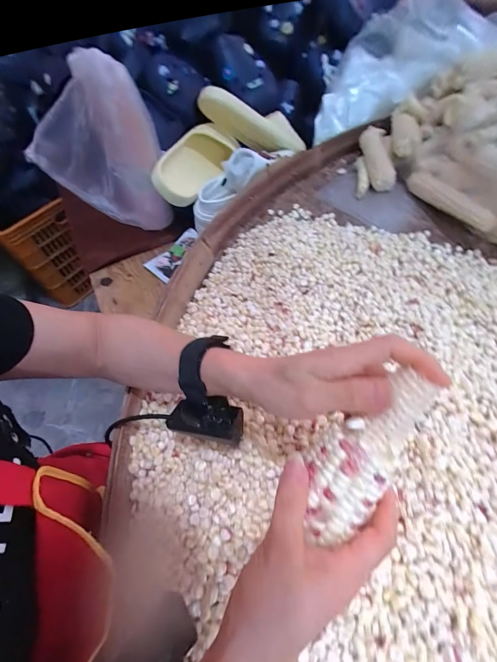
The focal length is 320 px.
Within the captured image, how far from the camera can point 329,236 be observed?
495 millimetres

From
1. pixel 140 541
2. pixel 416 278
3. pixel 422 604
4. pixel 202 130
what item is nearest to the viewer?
pixel 422 604

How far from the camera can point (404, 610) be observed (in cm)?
24.7

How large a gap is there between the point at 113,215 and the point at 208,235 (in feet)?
0.711

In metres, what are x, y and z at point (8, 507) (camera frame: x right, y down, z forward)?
(-0.150, 0.110, 0.197)

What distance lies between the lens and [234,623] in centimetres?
17.5

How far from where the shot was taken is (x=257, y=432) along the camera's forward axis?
12.82 inches

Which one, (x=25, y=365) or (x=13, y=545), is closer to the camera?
(x=13, y=545)

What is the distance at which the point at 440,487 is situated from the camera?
287 millimetres

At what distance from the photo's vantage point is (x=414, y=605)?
245 mm

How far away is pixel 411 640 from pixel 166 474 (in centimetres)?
23.8

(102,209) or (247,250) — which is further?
(102,209)

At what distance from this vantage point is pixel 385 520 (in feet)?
0.649

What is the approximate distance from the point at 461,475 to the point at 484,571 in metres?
0.071

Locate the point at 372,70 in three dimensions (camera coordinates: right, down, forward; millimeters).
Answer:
(222, -465, 565)

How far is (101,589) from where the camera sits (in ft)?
0.817

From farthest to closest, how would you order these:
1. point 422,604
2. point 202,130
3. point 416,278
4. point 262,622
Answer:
point 202,130
point 416,278
point 422,604
point 262,622

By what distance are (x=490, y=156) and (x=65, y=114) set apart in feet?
1.974

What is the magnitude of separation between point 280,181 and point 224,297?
0.243 m

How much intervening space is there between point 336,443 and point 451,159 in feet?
1.722

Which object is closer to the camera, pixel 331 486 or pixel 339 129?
pixel 331 486

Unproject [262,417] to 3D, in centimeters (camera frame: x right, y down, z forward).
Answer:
(1.5, 9.2, 33.4)

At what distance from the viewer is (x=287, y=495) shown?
199 mm
